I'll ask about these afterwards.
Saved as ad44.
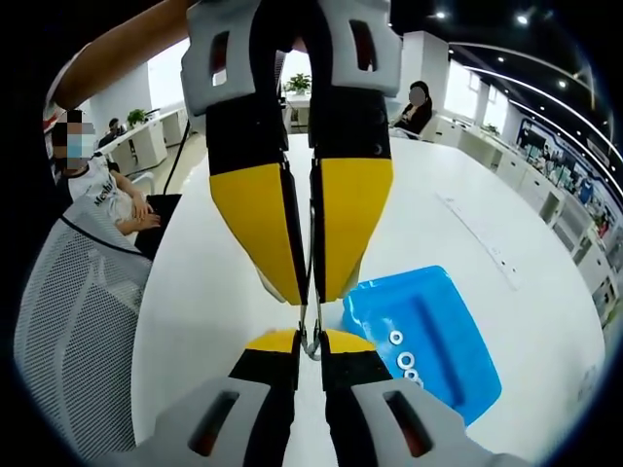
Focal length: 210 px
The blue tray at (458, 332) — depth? 158 mm or so.
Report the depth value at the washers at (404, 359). Close to 168 mm.
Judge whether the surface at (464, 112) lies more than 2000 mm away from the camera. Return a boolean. true
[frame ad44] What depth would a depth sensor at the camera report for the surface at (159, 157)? That's 2394 mm.
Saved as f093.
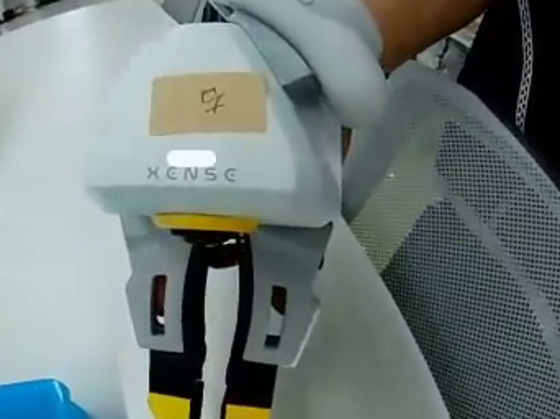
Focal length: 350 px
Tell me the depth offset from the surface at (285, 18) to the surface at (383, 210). It's 273 mm deeper.
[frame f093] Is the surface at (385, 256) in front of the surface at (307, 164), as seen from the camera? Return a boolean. false
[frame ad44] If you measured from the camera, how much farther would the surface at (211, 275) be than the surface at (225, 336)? Estimated 55 mm.
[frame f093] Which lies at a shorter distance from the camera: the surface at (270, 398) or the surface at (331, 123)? Going with the surface at (331, 123).
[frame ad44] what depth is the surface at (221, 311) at The camera is 205 mm from the surface at (221, 311).
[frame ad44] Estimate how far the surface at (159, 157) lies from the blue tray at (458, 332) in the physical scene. I'd say 3692 mm.
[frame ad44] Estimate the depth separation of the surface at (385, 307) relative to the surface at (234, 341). The surface at (385, 307) is 31 mm farther back.
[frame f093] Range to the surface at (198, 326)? It's 145 mm away.
